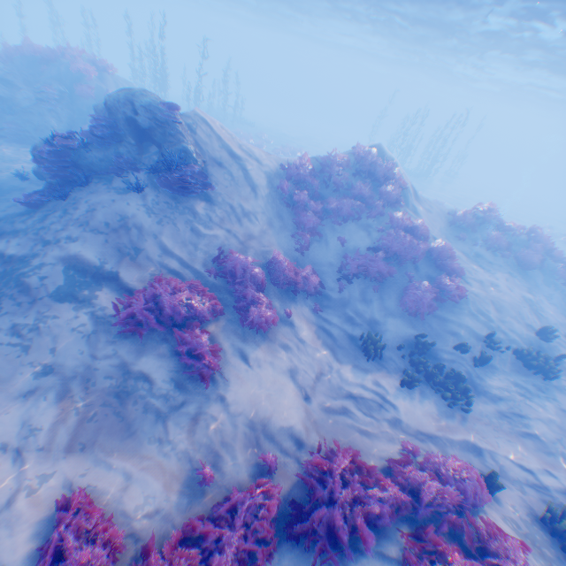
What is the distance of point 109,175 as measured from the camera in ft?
31.3

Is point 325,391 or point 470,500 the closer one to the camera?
point 470,500

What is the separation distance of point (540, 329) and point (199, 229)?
14248mm

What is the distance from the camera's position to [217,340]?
7785 mm

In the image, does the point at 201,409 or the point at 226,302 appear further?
the point at 226,302

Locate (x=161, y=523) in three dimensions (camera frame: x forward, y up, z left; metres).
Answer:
(4.99, -4.24, 2.15)

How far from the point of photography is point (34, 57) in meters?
18.1

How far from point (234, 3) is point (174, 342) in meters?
50.7

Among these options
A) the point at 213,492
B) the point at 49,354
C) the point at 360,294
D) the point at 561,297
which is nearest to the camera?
the point at 213,492

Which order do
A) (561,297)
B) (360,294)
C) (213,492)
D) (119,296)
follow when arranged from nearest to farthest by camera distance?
(213,492)
(119,296)
(360,294)
(561,297)

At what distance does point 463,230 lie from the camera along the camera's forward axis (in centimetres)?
1612

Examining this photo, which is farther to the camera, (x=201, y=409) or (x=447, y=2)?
(x=447, y=2)

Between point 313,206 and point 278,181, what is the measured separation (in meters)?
1.87

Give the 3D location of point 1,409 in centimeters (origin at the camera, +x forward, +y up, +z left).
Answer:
(561, -250, 558)

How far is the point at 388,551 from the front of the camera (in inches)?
201

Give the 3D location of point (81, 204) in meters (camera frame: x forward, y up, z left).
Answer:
(8.71, 2.41, 6.19)

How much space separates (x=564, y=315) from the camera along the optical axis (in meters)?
14.9

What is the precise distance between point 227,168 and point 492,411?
12581 millimetres

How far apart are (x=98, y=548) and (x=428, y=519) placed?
5851 millimetres

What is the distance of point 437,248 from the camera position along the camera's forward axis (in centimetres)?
1252

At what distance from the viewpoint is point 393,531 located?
17.6 feet

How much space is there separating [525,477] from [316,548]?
6.37 meters

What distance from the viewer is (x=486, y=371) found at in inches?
416
